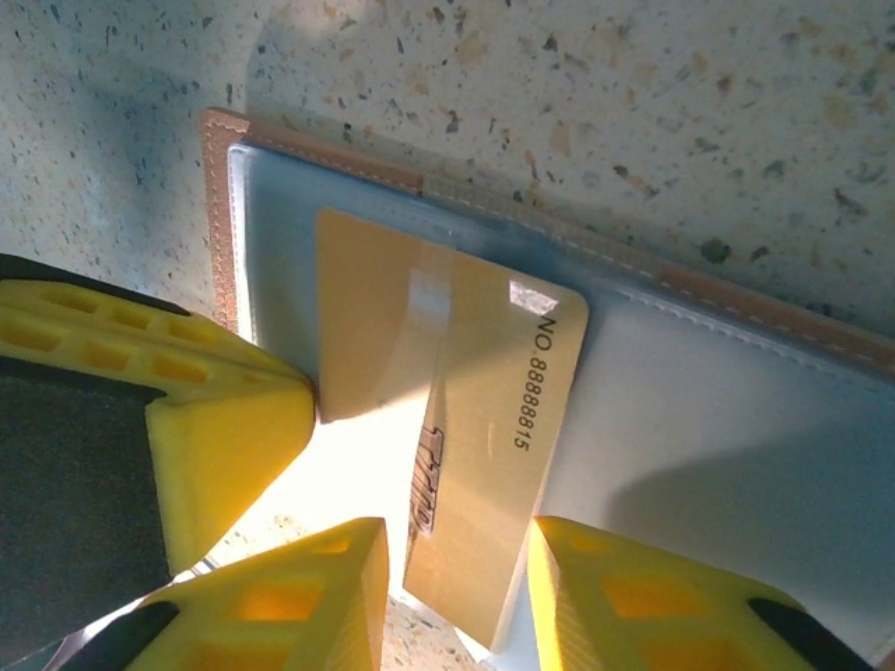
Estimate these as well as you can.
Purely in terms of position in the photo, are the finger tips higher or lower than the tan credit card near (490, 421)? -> lower
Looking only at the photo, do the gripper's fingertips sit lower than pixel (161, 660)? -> no
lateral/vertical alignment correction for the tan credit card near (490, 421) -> 0.2 in to the right / 0.6 in up
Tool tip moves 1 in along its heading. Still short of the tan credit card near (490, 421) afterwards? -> no
